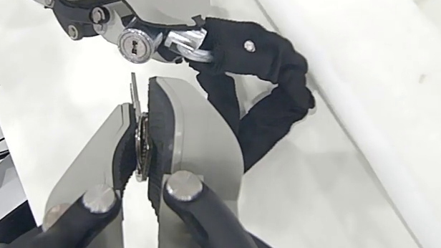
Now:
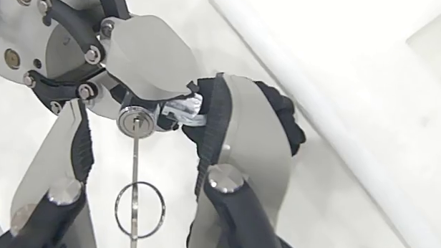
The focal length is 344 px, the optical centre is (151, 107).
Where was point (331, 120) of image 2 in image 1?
[329, 73]
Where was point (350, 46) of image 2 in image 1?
[355, 1]
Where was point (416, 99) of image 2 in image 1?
[416, 56]
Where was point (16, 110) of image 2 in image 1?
[39, 58]
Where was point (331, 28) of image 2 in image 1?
out of view
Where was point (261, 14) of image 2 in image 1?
out of view
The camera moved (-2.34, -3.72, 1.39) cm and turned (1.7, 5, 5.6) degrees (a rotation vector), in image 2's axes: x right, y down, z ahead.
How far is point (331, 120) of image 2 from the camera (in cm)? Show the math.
Same point in image 1: (329, 73)
Lens distortion: too large to triangulate
Depth ≈ 23.4 cm
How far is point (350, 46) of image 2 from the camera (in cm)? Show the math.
Same point in image 1: (355, 1)
Lens distortion: too large to triangulate
Depth ≈ 22.9 cm
